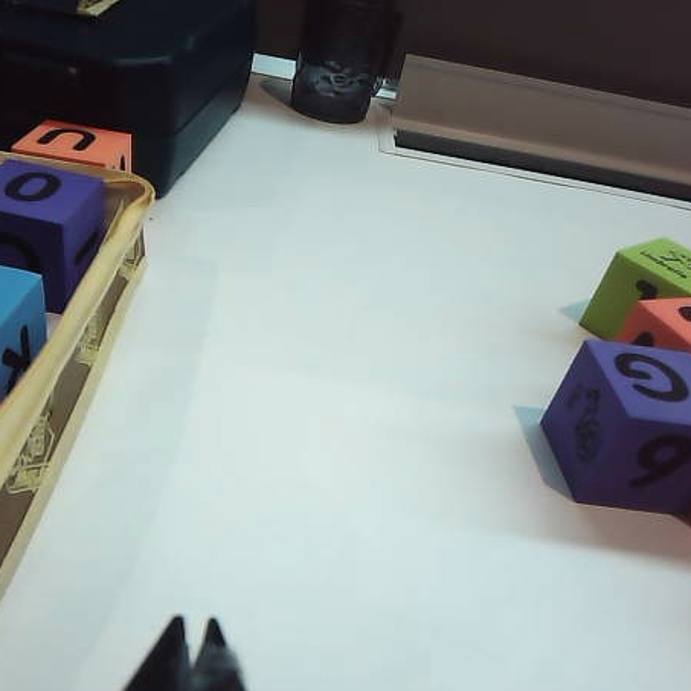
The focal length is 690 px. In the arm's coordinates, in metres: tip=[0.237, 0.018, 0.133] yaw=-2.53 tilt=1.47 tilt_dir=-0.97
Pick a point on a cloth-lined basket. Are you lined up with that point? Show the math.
Cloth-lined basket: pixel (127, 231)
Going straight down, the gripper lands: below the image
Offset right in the image ≈ -0.050 m
Offset up in the image ≈ 0.247 m
Image right, in the arm's axes = (cos(yaw), sin(yaw)) = (cos(-2.53), sin(-2.53)) = (-0.819, -0.574)
Image up, in the arm's axes = (-sin(yaw), cos(yaw)) = (0.574, -0.819)
Move = offset right * image right + offset up * image up = -0.050 * (-0.819, -0.574) + 0.247 * (0.574, -0.819) = (0.183, -0.174) m
Target = tip + move = (0.237, 0.018) + (0.183, -0.174) = (0.420, -0.156) m
Length of the move = sqrt(0.183^2 + (-0.174)^2) = 0.253 m
Lined up (within 0.02 m)? 0.253 >= 0.02, so no
